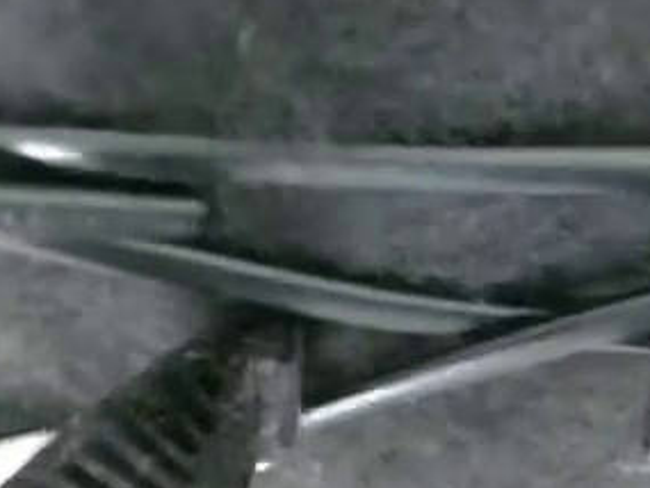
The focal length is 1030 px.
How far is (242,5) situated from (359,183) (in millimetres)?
22

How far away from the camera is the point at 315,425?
4.96 inches

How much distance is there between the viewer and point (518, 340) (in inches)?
4.54

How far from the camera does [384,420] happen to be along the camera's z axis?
0.127 meters

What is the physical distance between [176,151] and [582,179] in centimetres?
3.9

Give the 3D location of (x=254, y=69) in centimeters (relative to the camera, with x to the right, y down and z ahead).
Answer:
(-0.6, -1.5, 8.8)

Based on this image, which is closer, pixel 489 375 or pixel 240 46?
pixel 240 46

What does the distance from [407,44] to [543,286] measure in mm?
36

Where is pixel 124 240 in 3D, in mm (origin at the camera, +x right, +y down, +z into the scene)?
(-19, 0, 99)

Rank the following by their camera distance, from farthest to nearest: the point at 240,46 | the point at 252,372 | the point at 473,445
the point at 473,445 → the point at 252,372 → the point at 240,46

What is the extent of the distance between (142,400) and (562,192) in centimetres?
4.6

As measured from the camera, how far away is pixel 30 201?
0.090 meters

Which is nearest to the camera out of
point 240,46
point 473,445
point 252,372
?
point 240,46

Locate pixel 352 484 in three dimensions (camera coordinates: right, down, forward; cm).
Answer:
(0.4, 3.1, 13.7)

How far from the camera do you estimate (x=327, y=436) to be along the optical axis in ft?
0.422

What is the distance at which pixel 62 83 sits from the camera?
0.087 m

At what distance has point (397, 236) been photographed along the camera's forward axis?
10.4cm

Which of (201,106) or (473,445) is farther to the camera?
(473,445)

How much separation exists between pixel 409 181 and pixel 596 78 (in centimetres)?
2.0

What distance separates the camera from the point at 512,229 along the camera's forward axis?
0.105 metres

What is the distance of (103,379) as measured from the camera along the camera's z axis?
0.116 m

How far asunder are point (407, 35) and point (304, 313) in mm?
36
